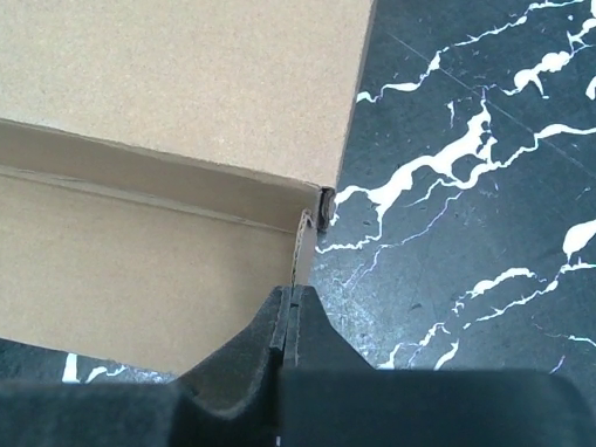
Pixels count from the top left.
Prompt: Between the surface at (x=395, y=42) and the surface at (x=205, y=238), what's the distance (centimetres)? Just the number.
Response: 11.5

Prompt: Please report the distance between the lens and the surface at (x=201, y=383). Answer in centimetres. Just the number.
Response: 7.7

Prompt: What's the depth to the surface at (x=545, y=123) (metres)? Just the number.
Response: 0.207

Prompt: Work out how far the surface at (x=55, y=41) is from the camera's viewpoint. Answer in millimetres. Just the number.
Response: 139

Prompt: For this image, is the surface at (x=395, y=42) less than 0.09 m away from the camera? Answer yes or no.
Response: No.

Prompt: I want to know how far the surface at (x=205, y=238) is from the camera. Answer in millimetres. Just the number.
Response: 188

